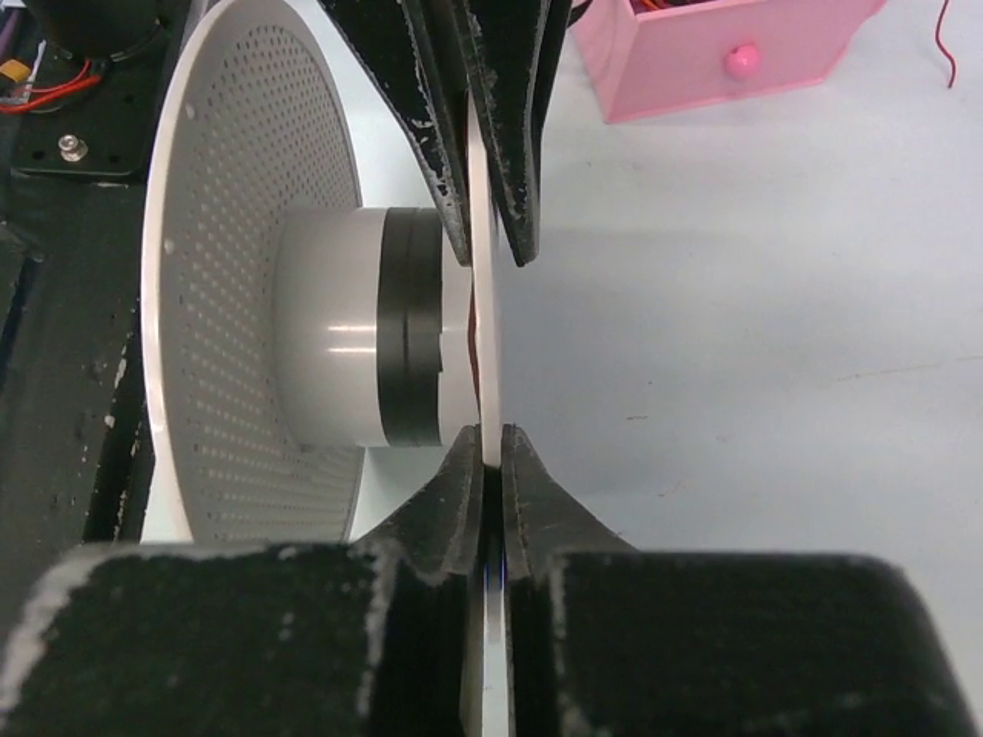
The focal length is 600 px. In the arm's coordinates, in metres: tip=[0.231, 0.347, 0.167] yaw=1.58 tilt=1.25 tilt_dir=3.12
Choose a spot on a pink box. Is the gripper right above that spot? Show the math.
Pink box: pixel (722, 54)
Going straight down, the gripper lands at: (492, 429)
Error right in the picture: about 0.135 m
Error up in the picture: about 0.239 m
Picture right, in the arm's axes = (cos(yaw), sin(yaw)) = (cos(1.58), sin(1.58)) = (-0.009, 1.000)
Picture up, in the arm's axes = (-sin(yaw), cos(yaw)) = (-1.000, -0.009)
Move = error right * picture right + error up * picture up = 0.135 * (-0.009, 1.000) + 0.239 * (-1.000, -0.009) = (-0.240, 0.133) m
New position = tip + move = (0.231, 0.347) + (-0.240, 0.133) = (-0.009, 0.480) m
Length of the move = sqrt((-0.240)^2 + 0.133^2) = 0.274 m
Lined up (within 0.02 m)? 0.274 >= 0.02, so no
